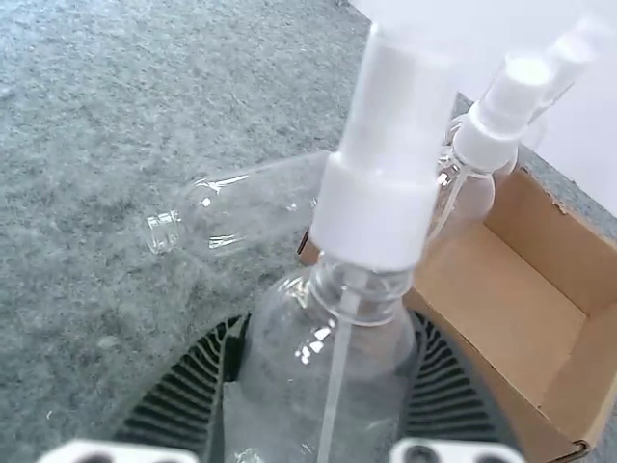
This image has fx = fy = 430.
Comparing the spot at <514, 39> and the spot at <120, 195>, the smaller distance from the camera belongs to the spot at <120, 195>.
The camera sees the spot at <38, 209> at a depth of 21.9 centimetres.
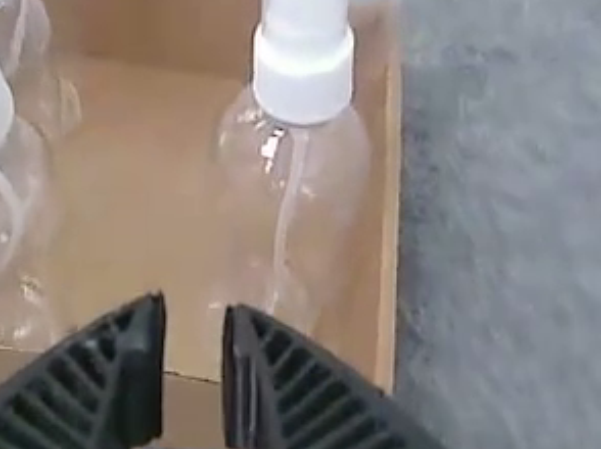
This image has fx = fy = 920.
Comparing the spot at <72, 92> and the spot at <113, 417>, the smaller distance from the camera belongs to the spot at <113, 417>.
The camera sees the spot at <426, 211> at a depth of 40.0 centimetres.
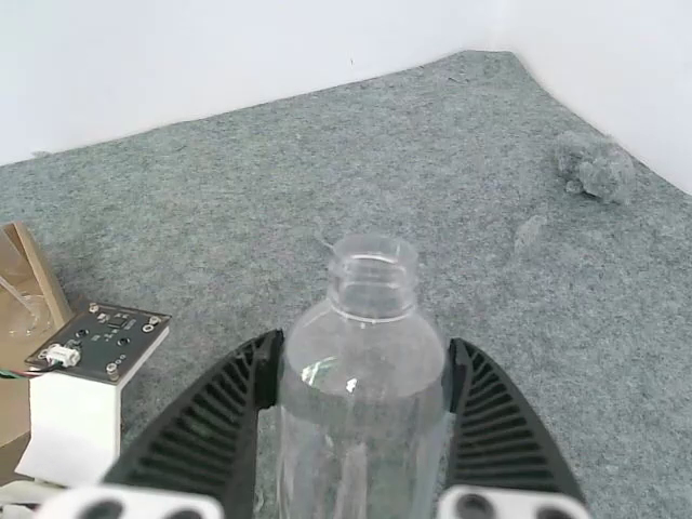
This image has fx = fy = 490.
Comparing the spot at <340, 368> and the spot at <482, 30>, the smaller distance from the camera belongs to the spot at <340, 368>.
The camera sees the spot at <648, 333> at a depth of 36.8 centimetres.
